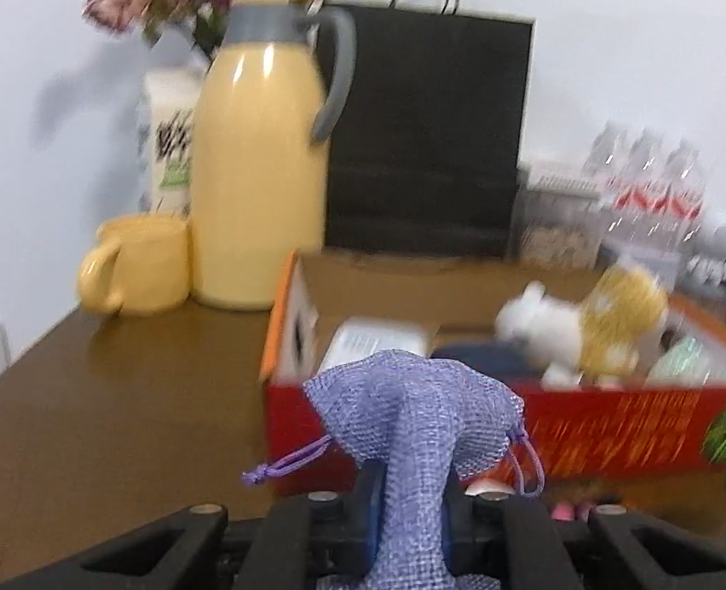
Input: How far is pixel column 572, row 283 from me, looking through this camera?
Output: 476 mm
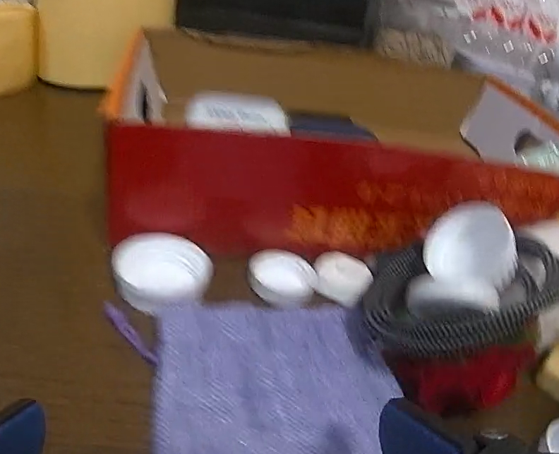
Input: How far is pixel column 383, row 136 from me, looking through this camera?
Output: 463 mm
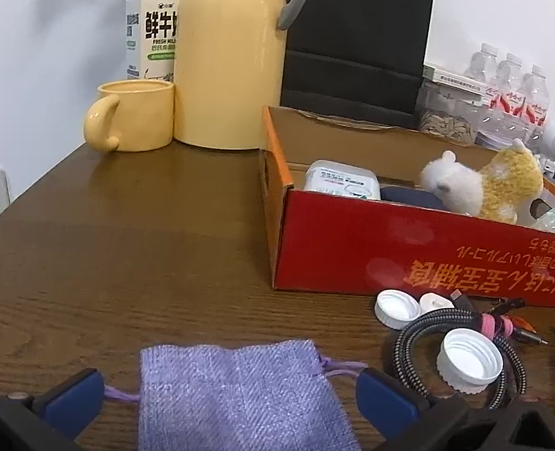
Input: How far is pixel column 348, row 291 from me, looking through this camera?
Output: 256 mm
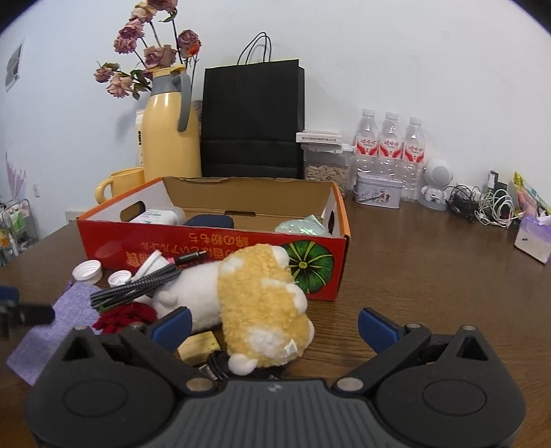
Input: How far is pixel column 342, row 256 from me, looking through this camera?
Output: 221 mm
